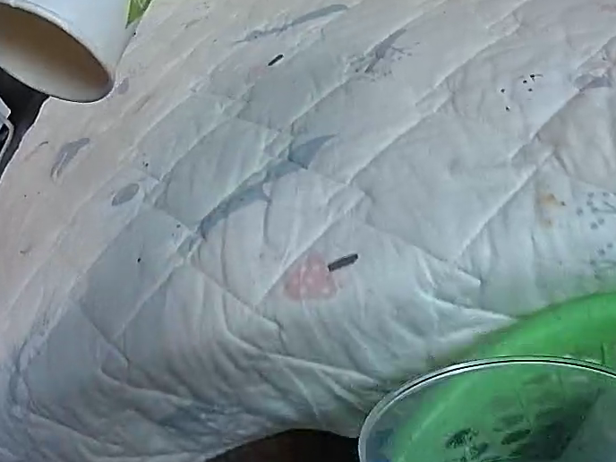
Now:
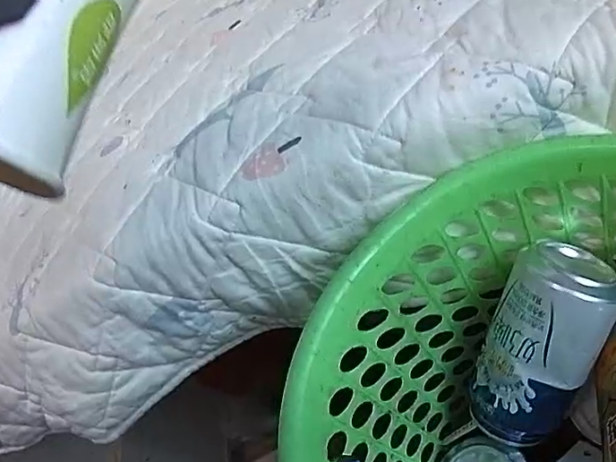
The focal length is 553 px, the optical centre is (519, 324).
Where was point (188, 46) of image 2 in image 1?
[220, 76]
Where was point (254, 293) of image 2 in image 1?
[287, 407]
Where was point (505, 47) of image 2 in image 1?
[614, 176]
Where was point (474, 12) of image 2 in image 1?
[574, 112]
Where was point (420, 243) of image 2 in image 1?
[492, 395]
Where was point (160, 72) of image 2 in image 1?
[186, 104]
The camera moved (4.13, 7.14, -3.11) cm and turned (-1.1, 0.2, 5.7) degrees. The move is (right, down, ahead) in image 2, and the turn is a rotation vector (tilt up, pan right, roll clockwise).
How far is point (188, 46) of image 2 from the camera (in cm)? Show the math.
In image 1: (220, 76)
Lens distortion: too large to triangulate
Estimated depth ≈ 37.5 cm
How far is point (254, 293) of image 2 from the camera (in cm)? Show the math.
In image 1: (287, 407)
Lens distortion: too large to triangulate
Estimated depth ≈ 31.1 cm
